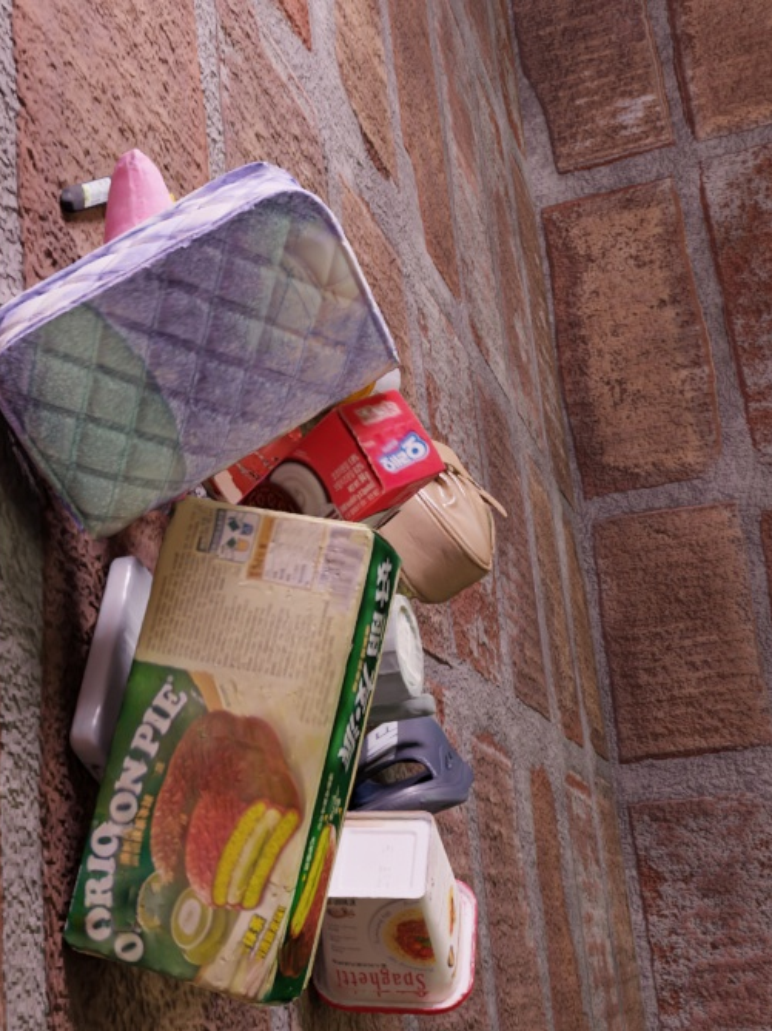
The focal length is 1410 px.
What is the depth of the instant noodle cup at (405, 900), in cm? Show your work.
Edges: (394, 812), (394, 1012)
True size: about 14.3 cm
Size in pixels = 1012 - 812 = 200 px
Distance from the camera = focal length * true size / size in pixels = 1410 * 14.3 / 200 = 100.8 cm
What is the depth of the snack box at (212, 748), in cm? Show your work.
Edges: (286, 513), (180, 980)
True size: about 24.5 cm
Size in pixels = sqrt((286 - 180)^2 + (980 - 513)^2) = 479 px
Distance from the camera = focal length * true size / size in pixels = 1410 * 24.5 / 479 = 72.1 cm
